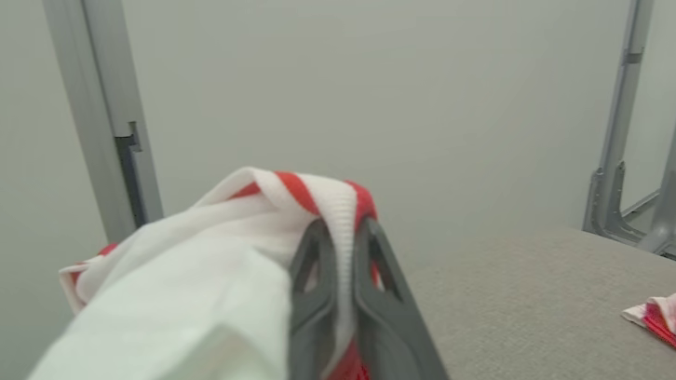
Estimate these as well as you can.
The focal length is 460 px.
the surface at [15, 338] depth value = 494 millimetres
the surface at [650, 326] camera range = 334 millimetres
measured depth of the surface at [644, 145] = 1062 millimetres
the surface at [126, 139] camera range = 510 millimetres
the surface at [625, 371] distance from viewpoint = 300 millimetres
